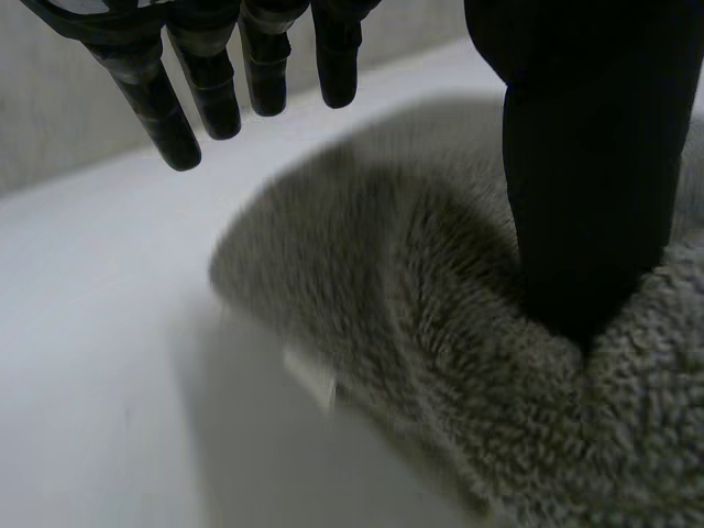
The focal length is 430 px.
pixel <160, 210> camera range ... 45.6cm.
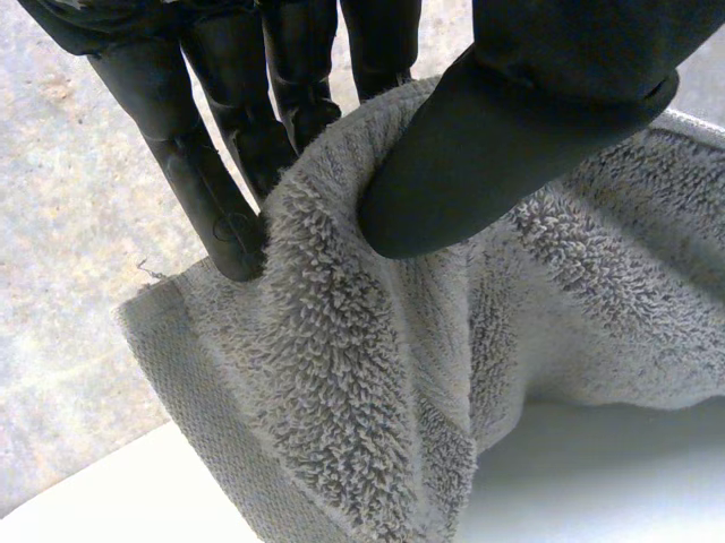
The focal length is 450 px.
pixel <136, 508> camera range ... 46.7cm.
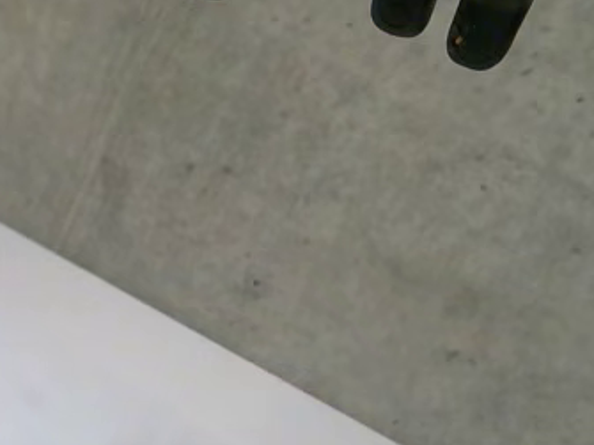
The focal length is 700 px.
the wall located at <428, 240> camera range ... 69.1cm.
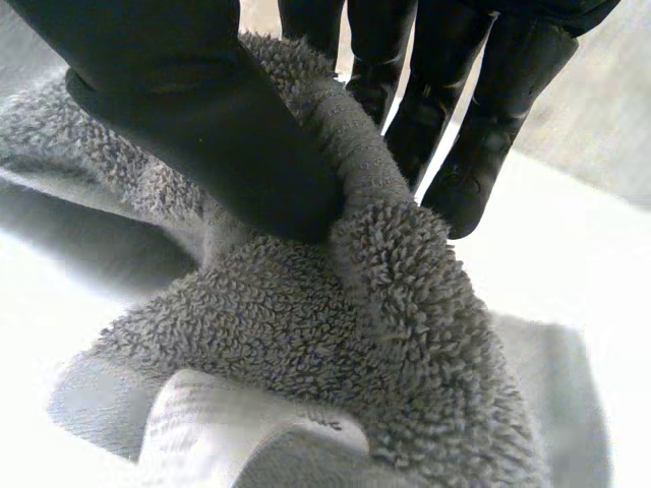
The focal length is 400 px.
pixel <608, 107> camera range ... 58.7cm.
